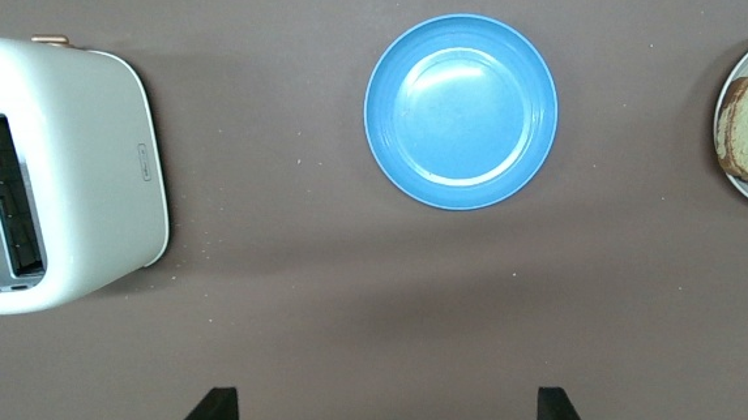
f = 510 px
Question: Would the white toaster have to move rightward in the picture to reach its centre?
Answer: Yes.

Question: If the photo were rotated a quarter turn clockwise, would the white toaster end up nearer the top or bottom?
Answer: Top.

